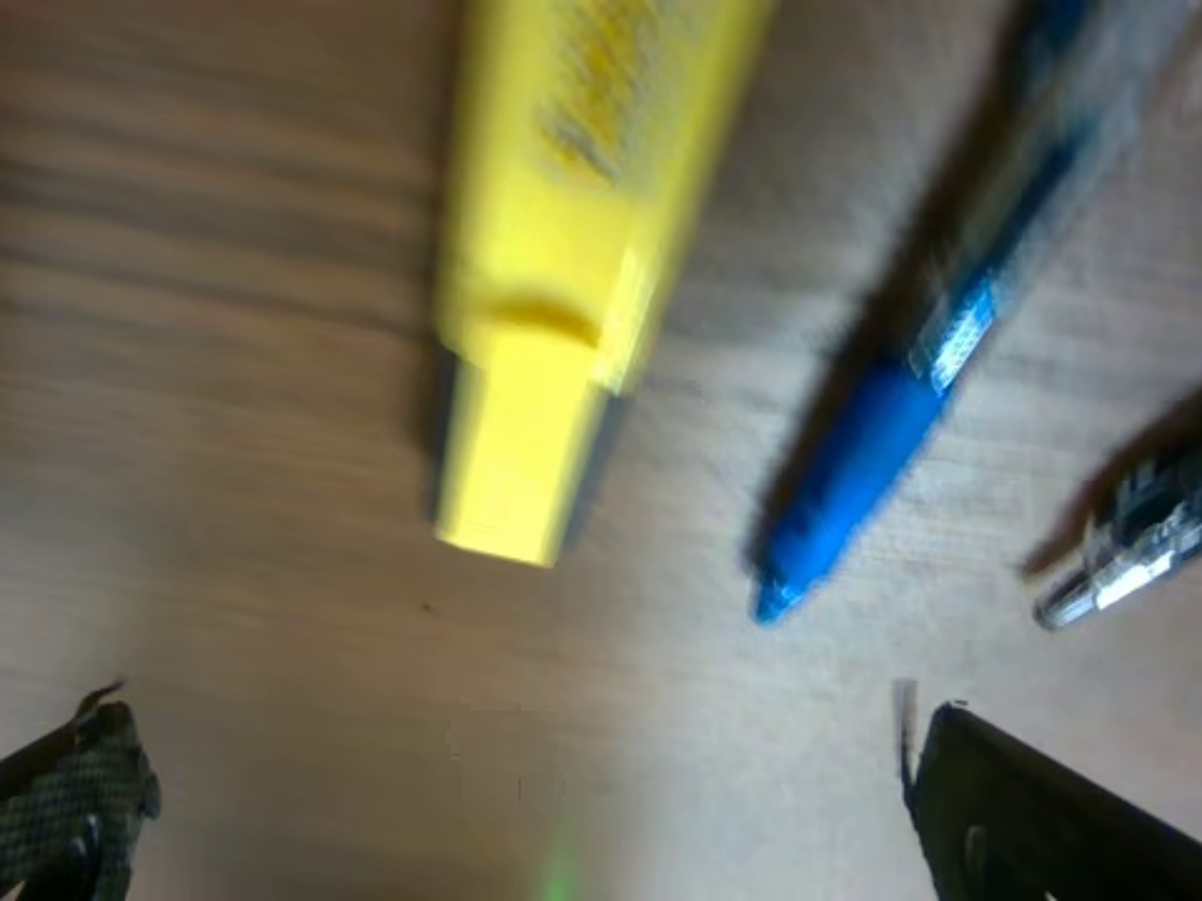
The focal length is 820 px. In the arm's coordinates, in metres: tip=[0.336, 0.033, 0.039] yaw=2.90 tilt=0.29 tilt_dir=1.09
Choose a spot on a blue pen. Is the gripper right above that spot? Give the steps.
Blue pen: pixel (1100, 46)
Where the gripper would land: (549, 539)
Offset right in the image ≈ 0.055 m
Offset up in the image ≈ 0.065 m
Image right, in the arm's axes = (cos(yaw), sin(yaw)) = (cos(2.90), sin(2.90)) = (-0.971, 0.239)
Image up, in the arm's axes = (-sin(yaw), cos(yaw)) = (-0.239, -0.971)
Move = offset right × image right + offset up × image up = 0.055 × (-0.971, 0.239) + 0.065 × (-0.239, -0.971) = (-0.069, -0.050) m
Goal = tip + move = (0.336, 0.033) + (-0.069, -0.050) = (0.267, -0.017) m
Length of the move = √((-0.069)² + (-0.050)²) = 0.085 m
Lined up (within 0.02 m)? 0.085 ≥ 0.02, so no
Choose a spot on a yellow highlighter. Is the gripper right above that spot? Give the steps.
Yellow highlighter: pixel (604, 78)
Where the gripper would land: (549, 539)
Offset right in the image ≈ 0.005 m
Offset up in the image ≈ 0.064 m
Image right, in the arm's axes = (cos(yaw), sin(yaw)) = (cos(2.90), sin(2.90)) = (-0.971, 0.239)
Image up, in the arm's axes = (-sin(yaw), cos(yaw)) = (-0.239, -0.971)
Move = offset right × image right + offset up × image up = 0.005 × (-0.971, 0.239) + 0.064 × (-0.239, -0.971) = (-0.020, -0.061) m
Goal = tip + move = (0.336, 0.033) + (-0.020, -0.061) = (0.316, -0.028) m
Length of the move = √((-0.020)² + (-0.061)²) = 0.064 m
Lined up (within 0.02 m)? 0.064 ≥ 0.02, so no
